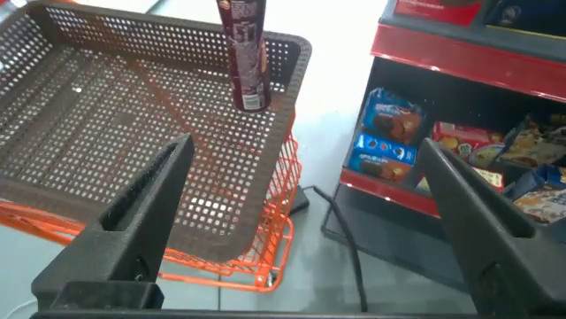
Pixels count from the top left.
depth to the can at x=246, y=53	15 in
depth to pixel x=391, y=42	16 in
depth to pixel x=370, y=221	44 in
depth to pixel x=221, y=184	17 in
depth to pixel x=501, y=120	26 in
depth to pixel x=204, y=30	19 in
